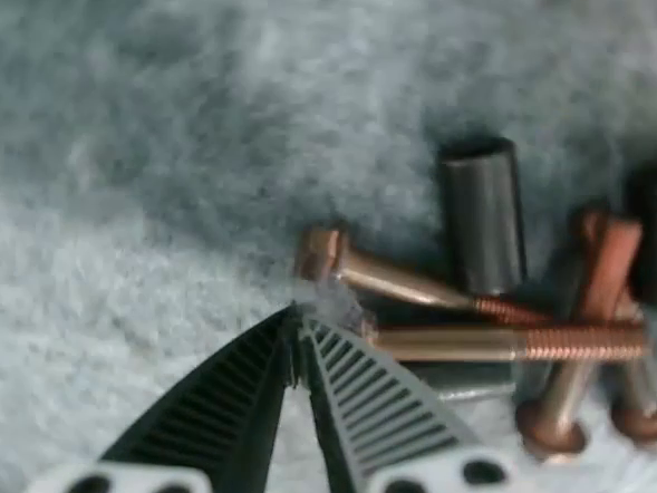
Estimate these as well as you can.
How far from the camera would you say the spot at pixel (484, 341) is? 12.4 centimetres
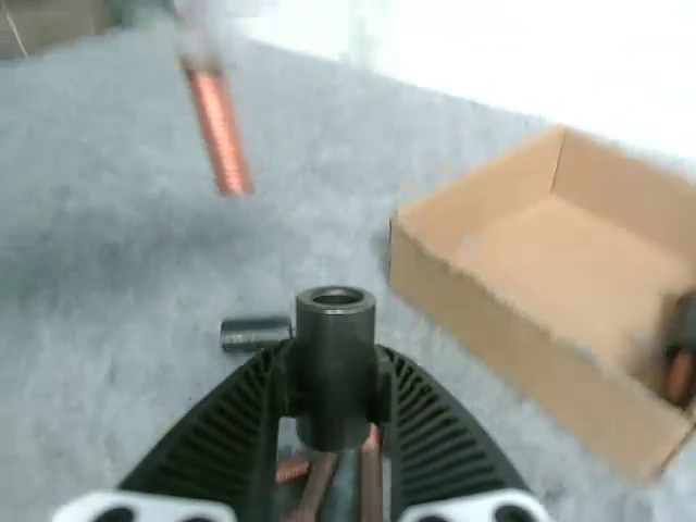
How far from the camera would you say the dark sleeve seen at (335, 337) is? 10.9 centimetres
